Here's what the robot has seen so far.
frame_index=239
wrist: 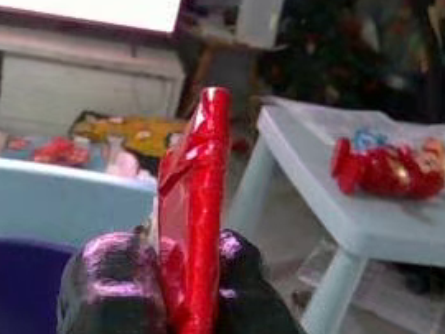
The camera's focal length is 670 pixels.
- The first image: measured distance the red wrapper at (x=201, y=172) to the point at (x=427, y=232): 106.8 centimeters.
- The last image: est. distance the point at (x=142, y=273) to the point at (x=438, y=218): 113.8 centimeters.
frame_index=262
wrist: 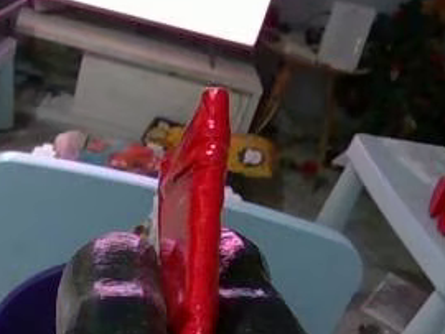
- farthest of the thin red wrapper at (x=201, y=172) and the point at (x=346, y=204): The point at (x=346, y=204).
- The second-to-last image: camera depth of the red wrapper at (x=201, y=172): 7.7 centimeters.
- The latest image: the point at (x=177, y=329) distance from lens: 6.9 centimeters.
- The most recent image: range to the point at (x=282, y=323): 6.9 centimeters.
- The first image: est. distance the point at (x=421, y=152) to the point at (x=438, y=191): 7.2 centimeters.
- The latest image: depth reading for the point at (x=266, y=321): 6.9 centimeters.
